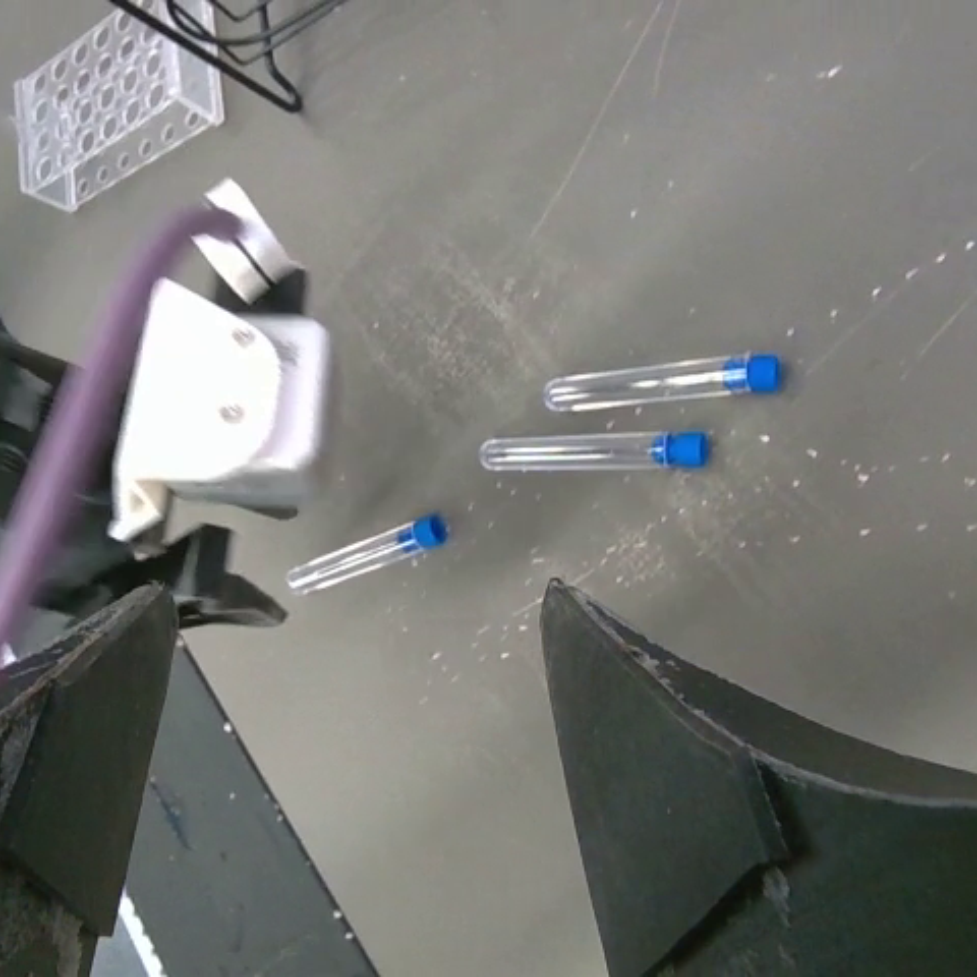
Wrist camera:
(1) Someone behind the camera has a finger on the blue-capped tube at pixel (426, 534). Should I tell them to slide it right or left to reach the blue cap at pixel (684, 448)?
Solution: right
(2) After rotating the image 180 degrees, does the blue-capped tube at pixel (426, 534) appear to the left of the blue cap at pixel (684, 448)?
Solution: no
